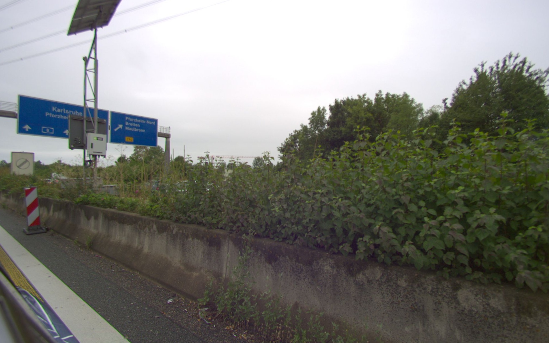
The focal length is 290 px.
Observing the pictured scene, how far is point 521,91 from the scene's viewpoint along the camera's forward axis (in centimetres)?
2183

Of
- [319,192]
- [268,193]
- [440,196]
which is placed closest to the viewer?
[440,196]

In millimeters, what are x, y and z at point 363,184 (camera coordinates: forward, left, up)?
(2922, -953, -141)

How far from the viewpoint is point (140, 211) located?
5306 millimetres

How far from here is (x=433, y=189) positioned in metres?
2.10

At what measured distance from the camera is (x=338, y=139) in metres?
33.8

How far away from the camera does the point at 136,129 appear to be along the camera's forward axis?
1624 inches

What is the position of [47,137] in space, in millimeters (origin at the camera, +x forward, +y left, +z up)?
(33346, 26037, 3808)

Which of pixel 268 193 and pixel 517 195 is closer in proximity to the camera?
pixel 517 195

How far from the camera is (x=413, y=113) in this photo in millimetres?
27084

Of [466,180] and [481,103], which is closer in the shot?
[466,180]

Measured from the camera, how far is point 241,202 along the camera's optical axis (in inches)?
158

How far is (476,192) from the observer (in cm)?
192

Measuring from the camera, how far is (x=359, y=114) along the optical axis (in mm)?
33194

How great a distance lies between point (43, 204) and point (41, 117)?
1232 inches

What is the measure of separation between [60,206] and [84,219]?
6.27ft

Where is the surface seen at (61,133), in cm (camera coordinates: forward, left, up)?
(3434, 2518, 430)

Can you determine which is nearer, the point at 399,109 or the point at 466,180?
the point at 466,180

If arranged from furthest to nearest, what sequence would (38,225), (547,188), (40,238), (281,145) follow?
(281,145), (38,225), (40,238), (547,188)

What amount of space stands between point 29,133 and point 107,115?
28.7 feet

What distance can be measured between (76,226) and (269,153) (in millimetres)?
5811

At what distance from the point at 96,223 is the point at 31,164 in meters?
20.1

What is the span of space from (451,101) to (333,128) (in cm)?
1252
